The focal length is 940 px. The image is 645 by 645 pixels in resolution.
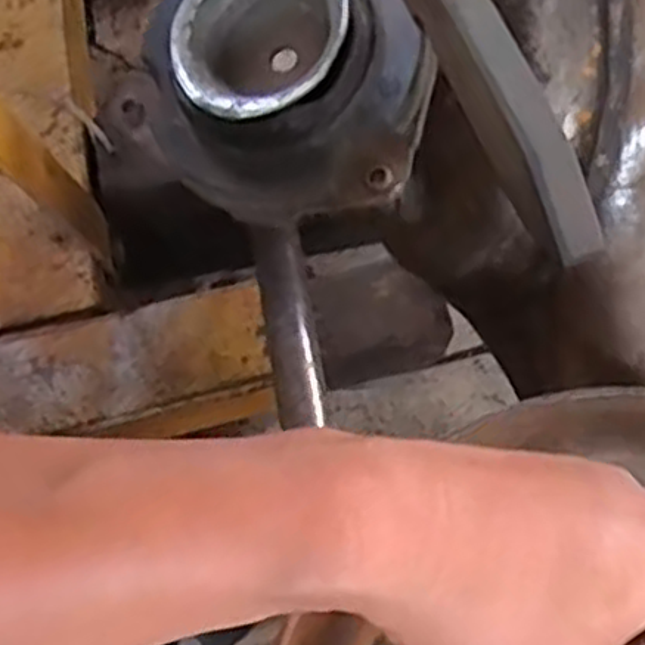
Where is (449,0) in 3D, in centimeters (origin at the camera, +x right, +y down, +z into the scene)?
(4.8, -11.9, 35.5)

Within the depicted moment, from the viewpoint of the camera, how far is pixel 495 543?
8.76 inches

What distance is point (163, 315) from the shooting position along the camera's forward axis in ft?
1.98

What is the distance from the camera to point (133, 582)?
0.702 ft

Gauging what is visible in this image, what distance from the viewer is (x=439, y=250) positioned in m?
0.46

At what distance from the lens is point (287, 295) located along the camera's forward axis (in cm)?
41.3

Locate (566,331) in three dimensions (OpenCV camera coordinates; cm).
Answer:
(11.2, 0.4, 42.9)

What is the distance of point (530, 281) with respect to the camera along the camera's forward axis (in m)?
0.44

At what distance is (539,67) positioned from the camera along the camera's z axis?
1.274ft

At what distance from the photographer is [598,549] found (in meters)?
0.23

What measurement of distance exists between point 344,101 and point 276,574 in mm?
228

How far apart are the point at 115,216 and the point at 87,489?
17.77 inches

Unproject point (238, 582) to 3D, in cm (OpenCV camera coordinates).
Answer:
(-1.9, 6.0, 21.5)

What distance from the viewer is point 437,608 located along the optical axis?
0.22 metres

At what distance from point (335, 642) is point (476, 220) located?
199 millimetres
